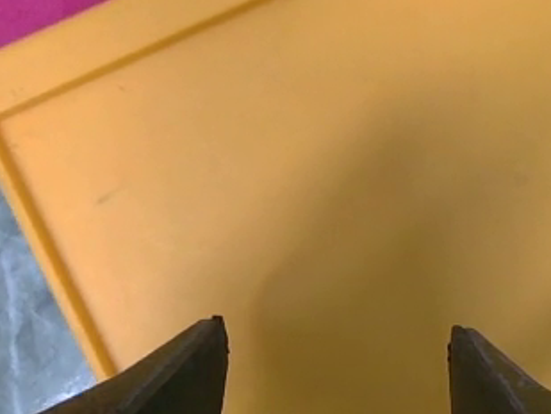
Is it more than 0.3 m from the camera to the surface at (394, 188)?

No.

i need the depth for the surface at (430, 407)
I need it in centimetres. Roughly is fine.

17 cm.

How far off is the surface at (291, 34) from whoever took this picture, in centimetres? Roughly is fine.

18 cm.

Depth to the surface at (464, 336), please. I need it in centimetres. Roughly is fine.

13 cm.

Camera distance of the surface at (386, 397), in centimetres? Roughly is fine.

17 cm.

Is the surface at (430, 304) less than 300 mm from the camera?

Yes.

